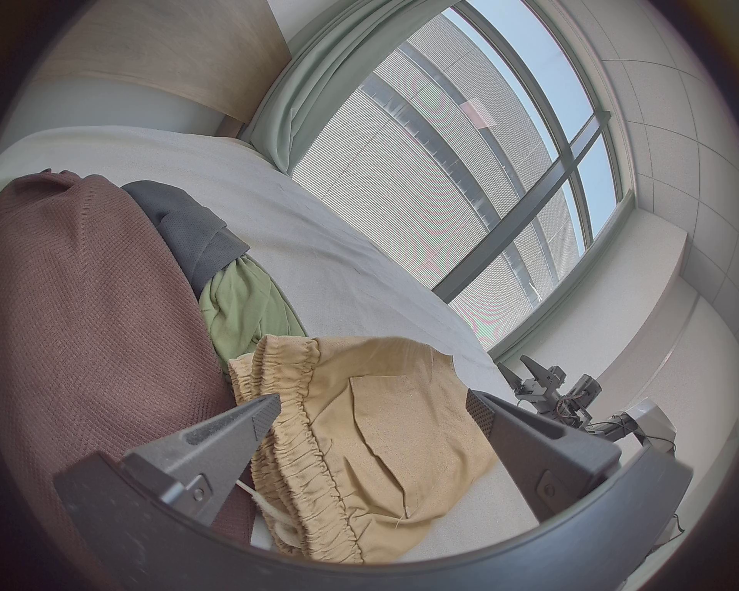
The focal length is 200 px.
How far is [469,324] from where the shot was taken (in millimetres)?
1585

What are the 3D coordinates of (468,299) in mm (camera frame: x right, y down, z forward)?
(763, 27, 1459)

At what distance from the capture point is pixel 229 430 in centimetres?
5.0

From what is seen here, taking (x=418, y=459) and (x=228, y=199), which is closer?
(x=418, y=459)

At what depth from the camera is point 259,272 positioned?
182 millimetres

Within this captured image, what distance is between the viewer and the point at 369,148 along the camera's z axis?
889mm

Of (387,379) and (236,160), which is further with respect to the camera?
(236,160)

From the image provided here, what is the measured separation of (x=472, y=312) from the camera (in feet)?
5.01

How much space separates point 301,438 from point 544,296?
89.93 inches

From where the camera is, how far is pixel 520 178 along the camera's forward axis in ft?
3.50

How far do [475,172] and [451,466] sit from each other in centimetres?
142.0

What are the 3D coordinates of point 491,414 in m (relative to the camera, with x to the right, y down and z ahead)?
(0.051, 0.049, 0.068)

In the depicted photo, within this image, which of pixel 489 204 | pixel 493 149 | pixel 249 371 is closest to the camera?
pixel 249 371

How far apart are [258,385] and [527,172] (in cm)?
177.0

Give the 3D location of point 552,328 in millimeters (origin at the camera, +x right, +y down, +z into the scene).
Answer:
(1735, 308, 1476)

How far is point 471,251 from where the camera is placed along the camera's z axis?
1.34m

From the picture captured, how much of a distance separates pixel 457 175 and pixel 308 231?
1.06 m

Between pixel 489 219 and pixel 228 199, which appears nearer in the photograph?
pixel 228 199

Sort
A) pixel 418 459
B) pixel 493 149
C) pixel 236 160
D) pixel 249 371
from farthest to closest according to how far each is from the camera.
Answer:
pixel 493 149 > pixel 236 160 > pixel 418 459 > pixel 249 371

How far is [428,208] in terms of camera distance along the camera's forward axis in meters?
1.13

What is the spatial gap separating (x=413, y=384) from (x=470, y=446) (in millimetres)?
120

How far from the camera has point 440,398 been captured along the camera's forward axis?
0.29m

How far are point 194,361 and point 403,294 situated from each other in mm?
629
